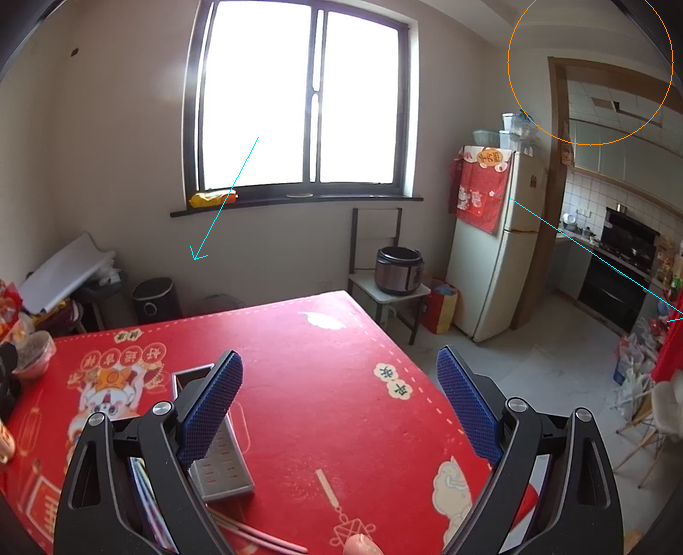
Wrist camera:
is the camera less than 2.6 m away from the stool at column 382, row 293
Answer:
Yes
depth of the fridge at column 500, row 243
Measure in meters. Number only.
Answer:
1.4
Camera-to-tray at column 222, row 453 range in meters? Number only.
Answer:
0.3
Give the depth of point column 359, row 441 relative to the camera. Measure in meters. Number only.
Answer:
0.4
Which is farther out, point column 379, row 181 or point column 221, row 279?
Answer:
point column 379, row 181
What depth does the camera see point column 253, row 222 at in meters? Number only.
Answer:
1.3
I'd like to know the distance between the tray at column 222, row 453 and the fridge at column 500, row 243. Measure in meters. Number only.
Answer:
1.7
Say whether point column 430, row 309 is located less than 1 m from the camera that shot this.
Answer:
No
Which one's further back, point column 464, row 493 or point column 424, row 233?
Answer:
point column 424, row 233
